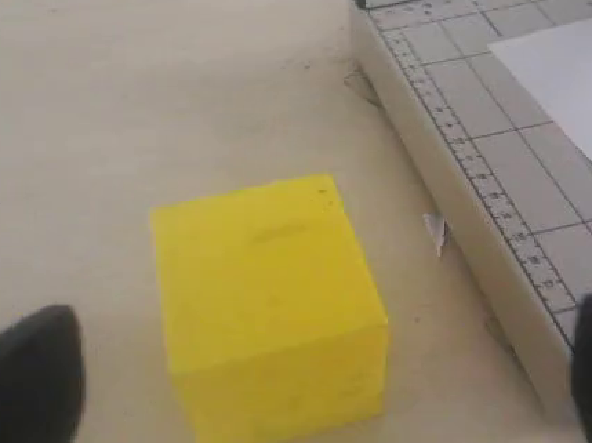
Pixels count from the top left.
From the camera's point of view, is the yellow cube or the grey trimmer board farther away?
The grey trimmer board

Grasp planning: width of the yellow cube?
6.0 cm

